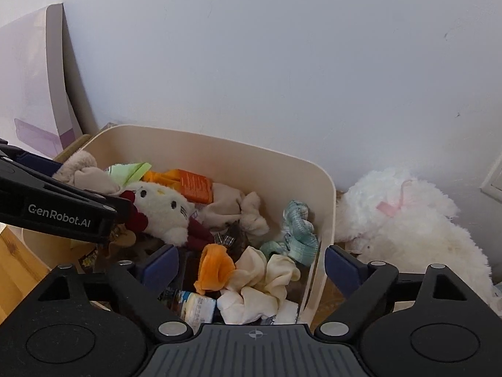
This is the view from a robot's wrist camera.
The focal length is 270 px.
[request] After flipping this image so top swaps with bottom, is the white cat plush at pixel (164, 211) on the right or left?
[reply] Left
[request] If the robot turns its camera a little to the left, does the fluffy white plush at pixel (411, 222) move toward the middle of the view?
[reply] No
